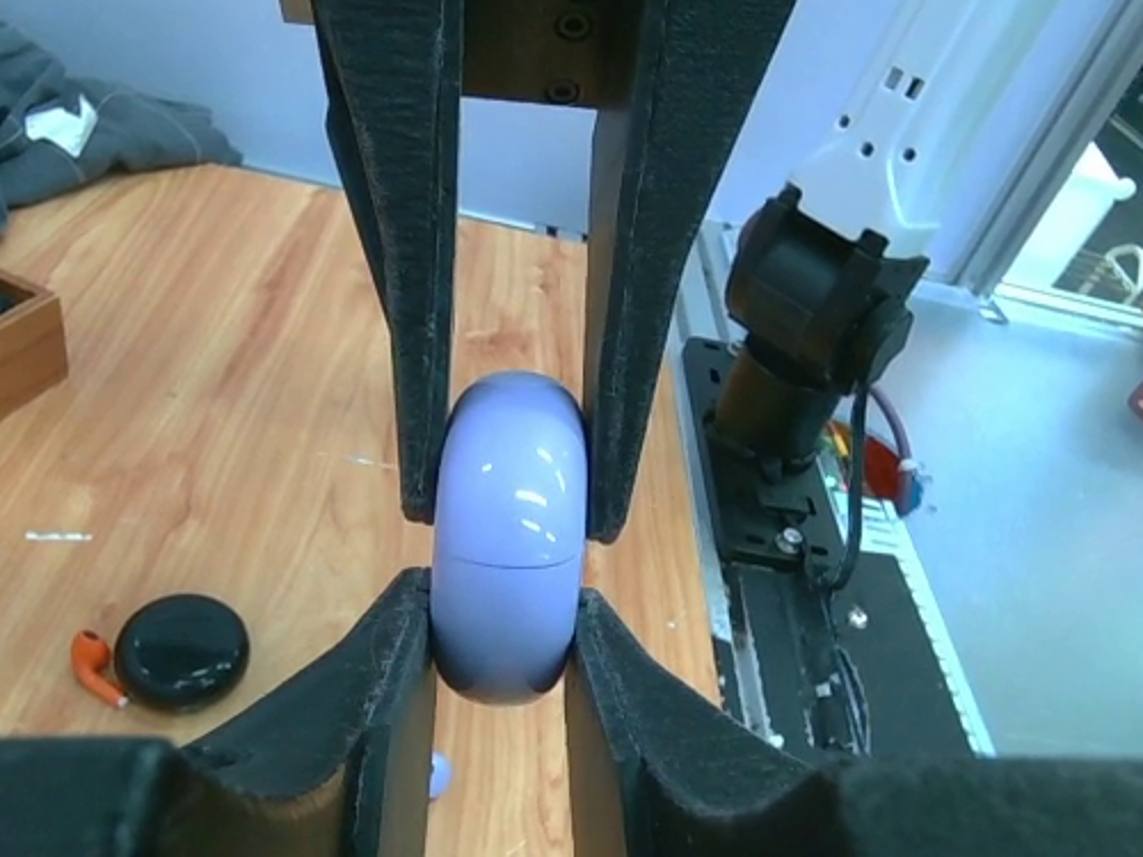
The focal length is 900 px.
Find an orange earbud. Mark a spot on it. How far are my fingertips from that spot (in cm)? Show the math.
Where the fingertips would meet: pixel (501, 597), depth ≈ 14.9 cm
Orange earbud: pixel (88, 650), depth ≈ 33.1 cm
Forward = object depth − fingertip depth = 33.1 − 14.9 = 18.2 cm
Right of the fingertips ≈ -15.5 cm
Down from the fingertips ≈ 4.3 cm
Distance = √(forward² + right² + down²) = √(18.2² + (-15.5)² + 4.3²) = 24.3 cm
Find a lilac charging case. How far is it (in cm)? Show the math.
Pixel: (515, 465)
Edge pixels: (497, 703), (521, 372)
Apparent size = √((521 − 497)² + (703 − 372)²) = 332 px
True size ≈ 4.5 cm
Distance from the camera = focal length × true size ÷ apparent size = 900 × 4.5 ÷ 332 = 12.2 cm
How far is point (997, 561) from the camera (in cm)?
50.4
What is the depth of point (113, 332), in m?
0.490
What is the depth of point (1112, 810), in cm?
3.2
